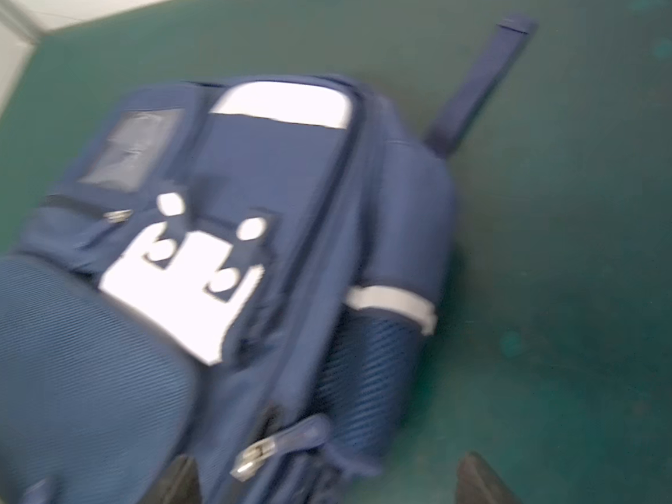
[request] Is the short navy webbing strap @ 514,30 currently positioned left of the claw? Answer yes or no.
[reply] No.
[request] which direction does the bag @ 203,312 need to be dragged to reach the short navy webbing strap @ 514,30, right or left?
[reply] Right.
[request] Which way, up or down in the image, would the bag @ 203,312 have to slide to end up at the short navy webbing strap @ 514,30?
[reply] Up.
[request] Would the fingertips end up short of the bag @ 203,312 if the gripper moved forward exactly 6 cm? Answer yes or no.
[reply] Yes.
